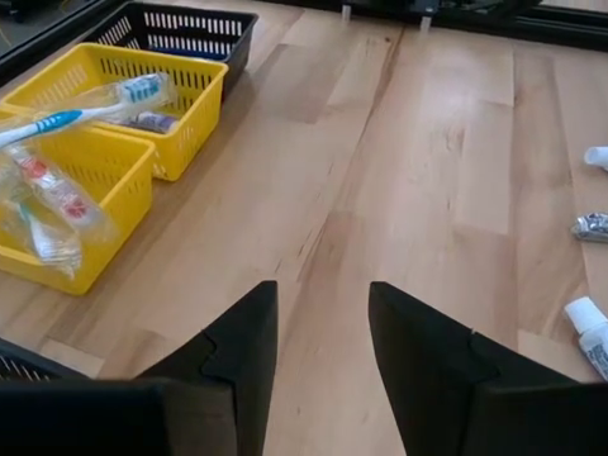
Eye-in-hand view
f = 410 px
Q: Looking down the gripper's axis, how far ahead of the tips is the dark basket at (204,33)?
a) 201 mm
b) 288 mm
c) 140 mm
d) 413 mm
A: d)
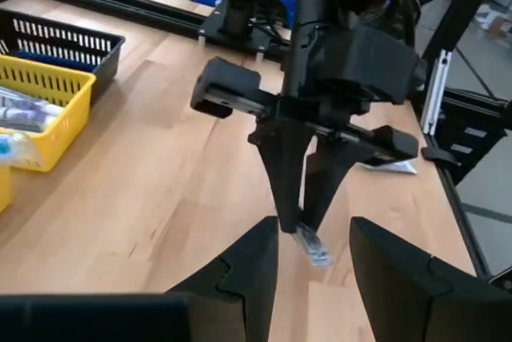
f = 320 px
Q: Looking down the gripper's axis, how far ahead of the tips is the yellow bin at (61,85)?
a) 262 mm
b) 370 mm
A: a)
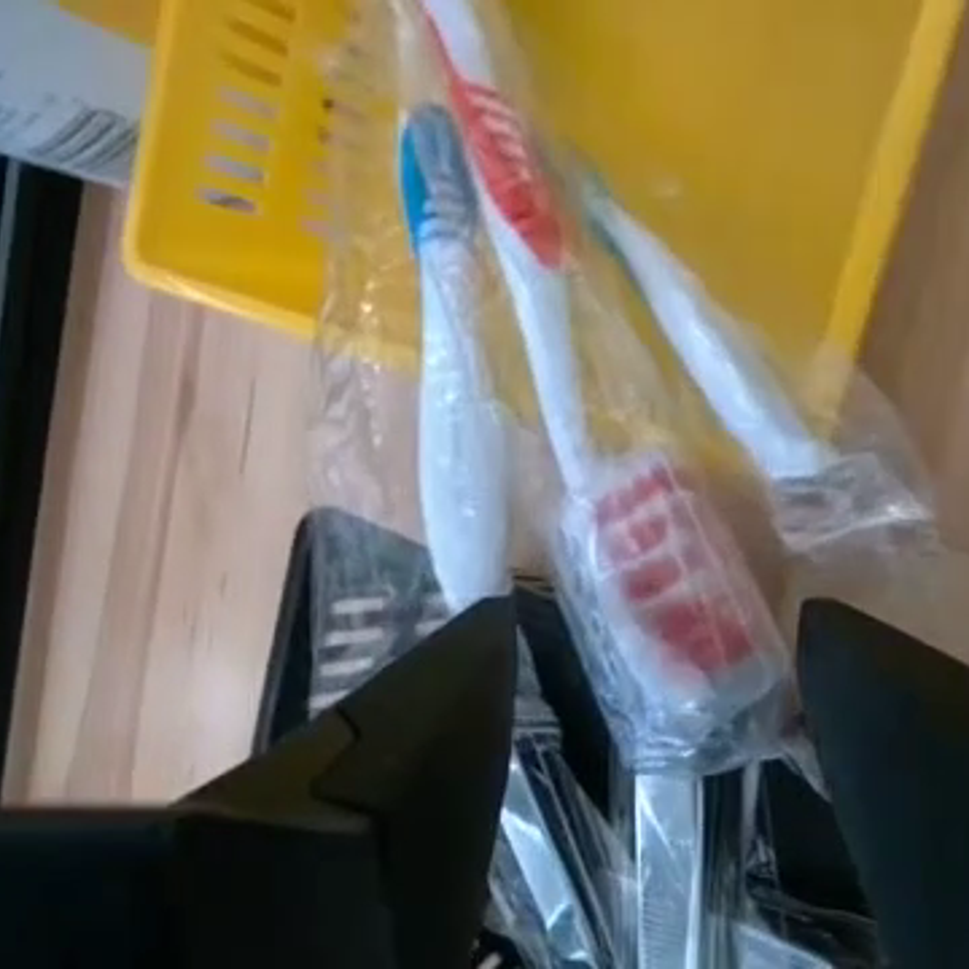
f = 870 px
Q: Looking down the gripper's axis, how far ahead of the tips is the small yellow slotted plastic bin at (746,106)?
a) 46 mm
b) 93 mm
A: b)
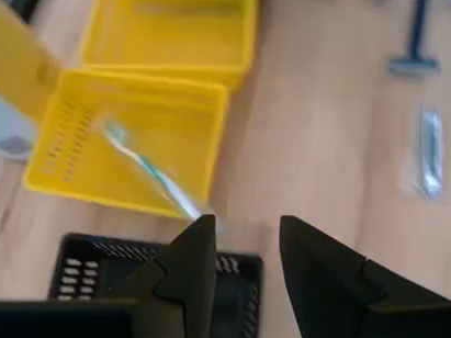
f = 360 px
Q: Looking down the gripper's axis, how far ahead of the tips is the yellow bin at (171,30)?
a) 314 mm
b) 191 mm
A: a)
